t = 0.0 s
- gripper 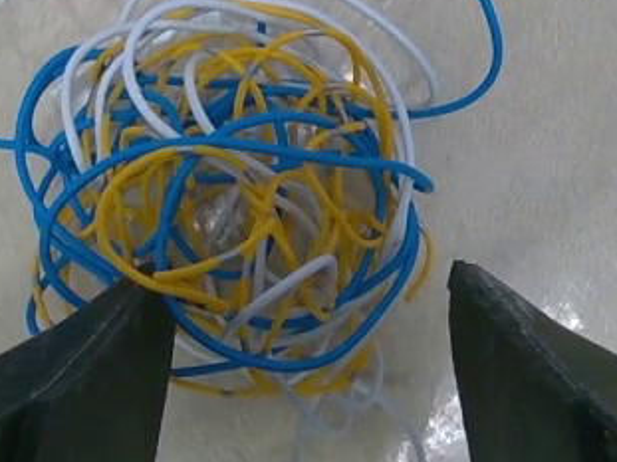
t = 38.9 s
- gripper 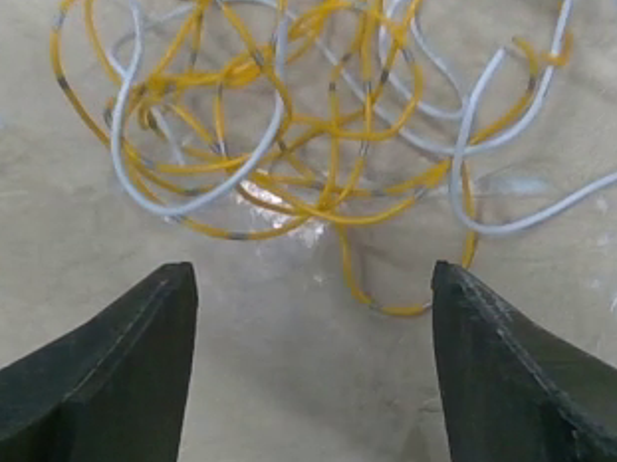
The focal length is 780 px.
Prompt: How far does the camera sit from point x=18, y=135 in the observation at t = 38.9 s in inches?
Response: About 9 inches.

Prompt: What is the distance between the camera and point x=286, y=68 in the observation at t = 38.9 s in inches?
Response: It's about 8 inches away.

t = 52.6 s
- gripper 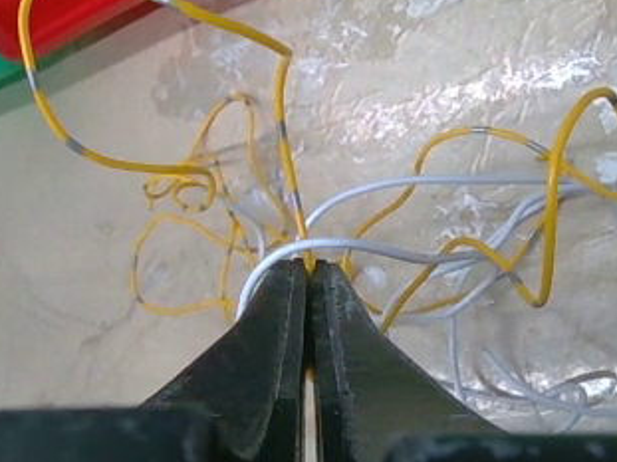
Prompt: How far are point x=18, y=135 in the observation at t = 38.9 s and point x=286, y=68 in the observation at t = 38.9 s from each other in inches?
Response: Close to 3 inches.

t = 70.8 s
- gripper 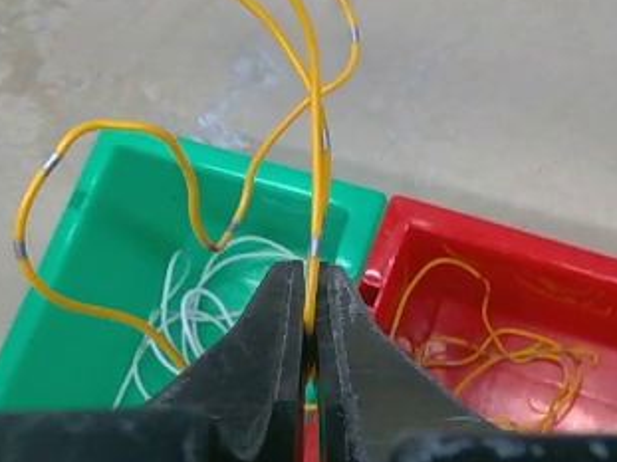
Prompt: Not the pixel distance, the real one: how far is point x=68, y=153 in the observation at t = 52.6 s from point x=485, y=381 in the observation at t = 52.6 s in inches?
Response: I get 8 inches.

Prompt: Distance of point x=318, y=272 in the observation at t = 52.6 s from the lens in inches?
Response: It's 5 inches away.

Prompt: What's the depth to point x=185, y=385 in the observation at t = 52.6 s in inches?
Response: The depth is 4 inches.

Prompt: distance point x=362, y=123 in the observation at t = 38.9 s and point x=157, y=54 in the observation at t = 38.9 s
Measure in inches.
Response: The distance is about 2 inches.

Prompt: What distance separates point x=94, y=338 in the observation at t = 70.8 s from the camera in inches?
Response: The camera is 13 inches from point x=94, y=338 in the observation at t = 70.8 s.

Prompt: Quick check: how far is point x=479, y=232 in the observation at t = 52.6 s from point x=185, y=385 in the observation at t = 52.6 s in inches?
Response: Estimated: 5 inches.

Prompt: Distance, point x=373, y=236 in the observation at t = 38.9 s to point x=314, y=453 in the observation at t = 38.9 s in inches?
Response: ~2 inches

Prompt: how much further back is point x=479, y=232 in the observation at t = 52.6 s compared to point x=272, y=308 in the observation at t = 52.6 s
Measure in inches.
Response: Roughly 4 inches.

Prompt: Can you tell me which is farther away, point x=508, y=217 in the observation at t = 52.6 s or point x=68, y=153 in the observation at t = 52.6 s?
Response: Point x=68, y=153 in the observation at t = 52.6 s is further away.

